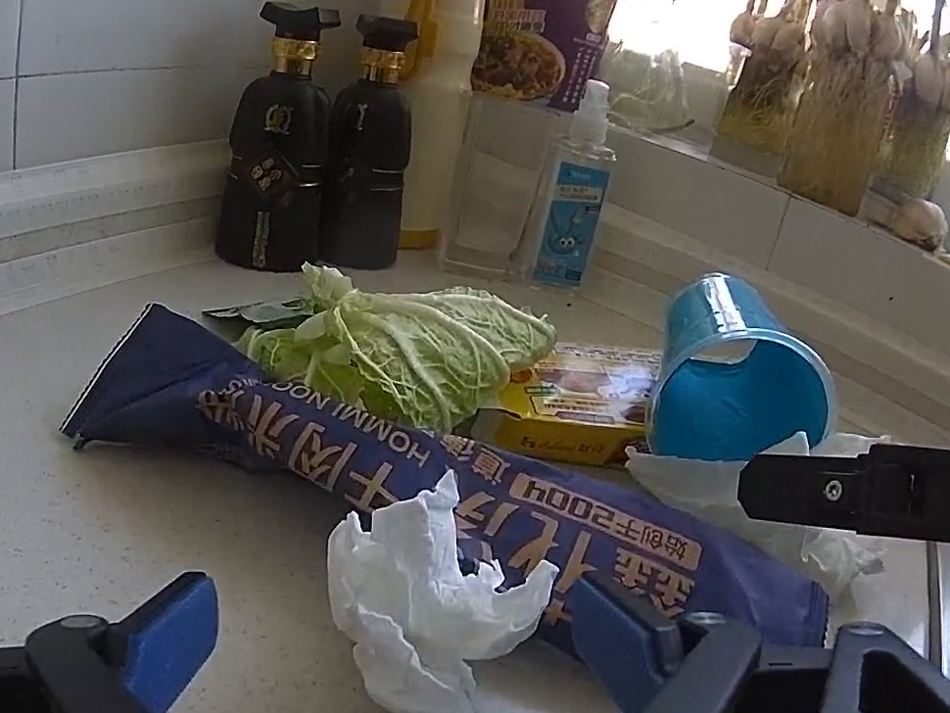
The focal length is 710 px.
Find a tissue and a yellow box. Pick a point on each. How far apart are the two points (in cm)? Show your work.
Tissue: pixel (402, 598), depth ~ 12.8 cm
Yellow box: pixel (582, 404), depth ~ 25.2 cm
Gap in the image plane ~ 7.5 cm
Depth gap = 25.2 - 12.8 = 12.4 cm
Distance = sqrt(gap in the image plane**2 + depth gap**2) = sqrt(7.5**2 + 12.4**2) = 14.5 cm
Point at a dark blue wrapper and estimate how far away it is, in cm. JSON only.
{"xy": [173, 382], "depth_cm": 20.9}
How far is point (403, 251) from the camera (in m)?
0.436
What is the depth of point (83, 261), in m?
0.319
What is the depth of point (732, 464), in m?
0.205
